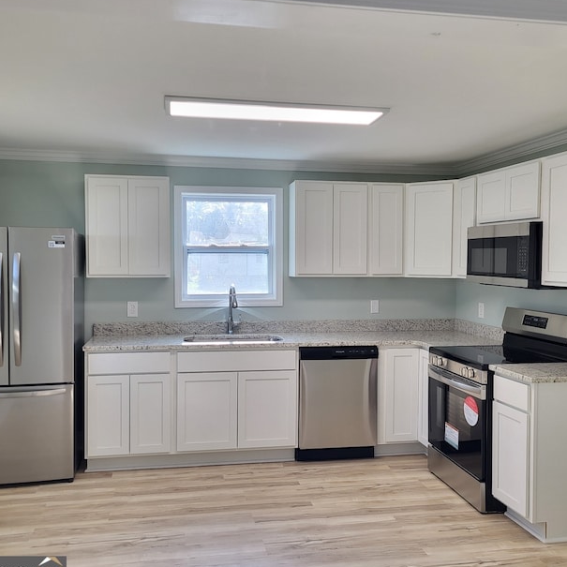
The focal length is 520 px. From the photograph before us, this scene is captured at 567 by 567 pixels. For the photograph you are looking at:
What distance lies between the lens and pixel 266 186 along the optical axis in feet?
14.8

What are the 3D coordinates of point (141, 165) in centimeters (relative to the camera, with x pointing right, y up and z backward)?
(-118, 98, -431)

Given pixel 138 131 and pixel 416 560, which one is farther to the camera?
pixel 138 131

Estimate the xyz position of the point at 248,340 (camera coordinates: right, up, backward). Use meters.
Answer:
(-0.28, -0.47, -4.27)

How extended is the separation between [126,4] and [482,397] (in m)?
2.78

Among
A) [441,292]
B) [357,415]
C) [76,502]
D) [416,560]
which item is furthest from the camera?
[441,292]

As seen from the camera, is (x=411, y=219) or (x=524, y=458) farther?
(x=411, y=219)

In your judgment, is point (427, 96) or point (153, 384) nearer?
point (427, 96)

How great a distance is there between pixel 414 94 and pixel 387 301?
2380 mm

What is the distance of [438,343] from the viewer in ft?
12.9

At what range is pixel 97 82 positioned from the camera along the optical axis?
2461mm

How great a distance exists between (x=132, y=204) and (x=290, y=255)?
1.36m

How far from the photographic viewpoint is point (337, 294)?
4.65m

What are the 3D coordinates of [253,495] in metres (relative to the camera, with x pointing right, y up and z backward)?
(-0.20, -1.40, -3.44)

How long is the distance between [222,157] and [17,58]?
223cm

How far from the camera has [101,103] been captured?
9.18 ft

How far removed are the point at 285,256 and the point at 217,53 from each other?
8.34 feet

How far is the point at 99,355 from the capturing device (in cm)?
374

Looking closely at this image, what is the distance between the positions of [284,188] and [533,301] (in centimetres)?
216

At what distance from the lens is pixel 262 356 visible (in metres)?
3.93

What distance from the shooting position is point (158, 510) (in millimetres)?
3215

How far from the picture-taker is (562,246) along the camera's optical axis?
302 centimetres

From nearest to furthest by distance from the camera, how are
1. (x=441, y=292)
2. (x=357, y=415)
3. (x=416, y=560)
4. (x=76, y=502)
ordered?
(x=416, y=560) → (x=76, y=502) → (x=357, y=415) → (x=441, y=292)
